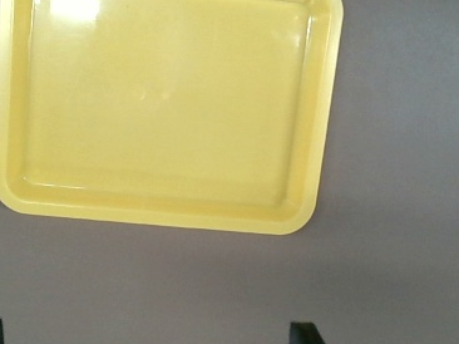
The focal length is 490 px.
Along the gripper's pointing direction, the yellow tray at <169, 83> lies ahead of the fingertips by 14.1 inches.
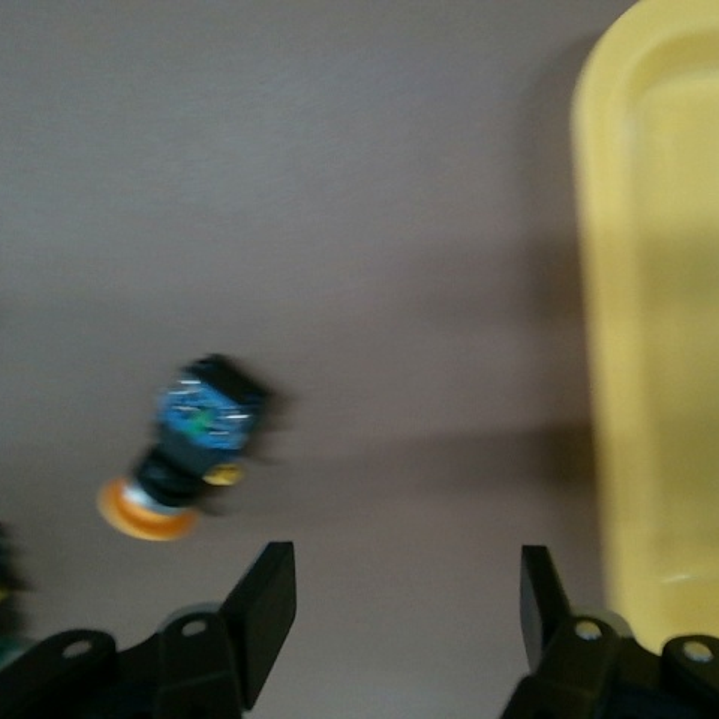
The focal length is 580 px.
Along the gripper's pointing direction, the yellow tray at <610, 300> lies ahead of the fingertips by 2.1 inches.
